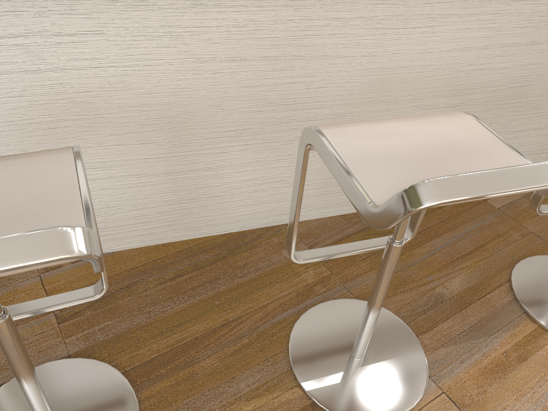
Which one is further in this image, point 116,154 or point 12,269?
point 116,154

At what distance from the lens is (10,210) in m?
0.73

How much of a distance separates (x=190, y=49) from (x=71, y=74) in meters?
0.32

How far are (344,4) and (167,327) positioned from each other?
110 centimetres

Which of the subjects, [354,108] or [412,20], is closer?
[412,20]

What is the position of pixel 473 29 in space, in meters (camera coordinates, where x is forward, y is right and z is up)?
(1.56, 0.66, 0.58)

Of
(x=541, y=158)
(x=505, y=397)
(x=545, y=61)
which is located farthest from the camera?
(x=541, y=158)

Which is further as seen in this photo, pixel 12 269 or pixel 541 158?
pixel 541 158

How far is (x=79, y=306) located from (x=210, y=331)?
42cm

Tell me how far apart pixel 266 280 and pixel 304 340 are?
0.27m

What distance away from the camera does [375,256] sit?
5.80ft

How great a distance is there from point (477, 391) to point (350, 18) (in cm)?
115

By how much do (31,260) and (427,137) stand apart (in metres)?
0.79

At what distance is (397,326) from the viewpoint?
1518mm

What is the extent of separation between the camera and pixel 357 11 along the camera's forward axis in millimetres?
1391

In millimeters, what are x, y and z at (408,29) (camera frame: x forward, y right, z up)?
(1485, 419, 550)

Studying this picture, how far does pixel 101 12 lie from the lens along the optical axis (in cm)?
118

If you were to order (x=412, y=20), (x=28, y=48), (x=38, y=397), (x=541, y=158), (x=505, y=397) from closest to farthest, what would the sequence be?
(x=38, y=397) → (x=28, y=48) → (x=505, y=397) → (x=412, y=20) → (x=541, y=158)

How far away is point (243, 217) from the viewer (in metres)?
1.78

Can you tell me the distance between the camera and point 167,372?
135cm

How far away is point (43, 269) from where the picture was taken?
160cm

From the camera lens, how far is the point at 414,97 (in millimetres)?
1665

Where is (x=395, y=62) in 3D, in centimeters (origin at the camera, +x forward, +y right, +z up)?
(155, 40, 47)
